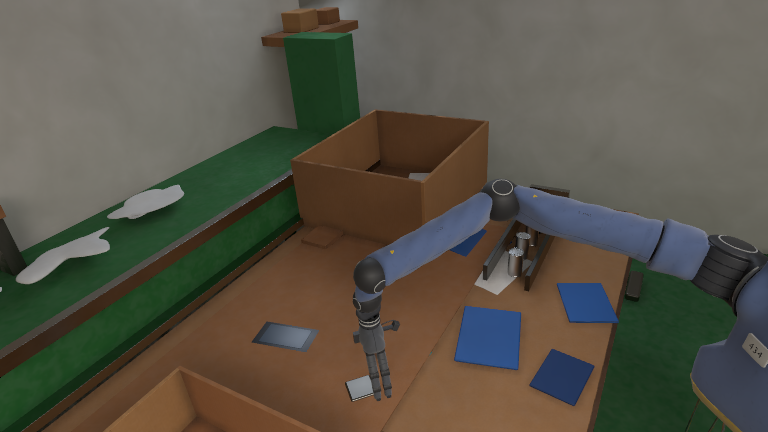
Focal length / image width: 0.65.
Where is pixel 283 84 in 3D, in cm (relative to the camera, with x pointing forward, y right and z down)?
(363.4, -72.8, -95.2)

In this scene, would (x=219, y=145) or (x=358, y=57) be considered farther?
(x=358, y=57)

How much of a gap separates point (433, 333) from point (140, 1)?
7.275 ft

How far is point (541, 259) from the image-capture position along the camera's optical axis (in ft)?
7.215

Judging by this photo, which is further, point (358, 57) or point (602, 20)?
point (358, 57)

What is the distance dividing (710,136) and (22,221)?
392.6 cm

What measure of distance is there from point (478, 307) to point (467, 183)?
34.49 inches

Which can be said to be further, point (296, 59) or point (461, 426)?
point (296, 59)

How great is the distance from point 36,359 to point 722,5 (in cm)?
378.3

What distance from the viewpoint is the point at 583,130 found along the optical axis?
363.6 centimetres

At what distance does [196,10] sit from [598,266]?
2.545 meters

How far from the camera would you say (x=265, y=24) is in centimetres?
336.9

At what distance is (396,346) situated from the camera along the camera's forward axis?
72.61 inches

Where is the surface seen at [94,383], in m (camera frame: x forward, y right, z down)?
(1.770, -1.021, 0.591)

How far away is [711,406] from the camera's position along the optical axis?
4.005 feet

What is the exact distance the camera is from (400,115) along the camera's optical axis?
10.016 ft

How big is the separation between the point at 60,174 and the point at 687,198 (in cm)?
382.4

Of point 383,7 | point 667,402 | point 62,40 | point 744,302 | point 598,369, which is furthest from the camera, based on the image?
point 383,7

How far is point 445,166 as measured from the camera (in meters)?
2.358

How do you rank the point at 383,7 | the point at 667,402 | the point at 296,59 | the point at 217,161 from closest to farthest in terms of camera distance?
the point at 667,402
the point at 217,161
the point at 296,59
the point at 383,7

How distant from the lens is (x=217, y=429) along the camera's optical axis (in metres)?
1.580

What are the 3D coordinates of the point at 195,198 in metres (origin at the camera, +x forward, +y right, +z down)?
(2.594, -0.974, -0.090)

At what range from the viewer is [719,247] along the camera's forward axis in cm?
117.7
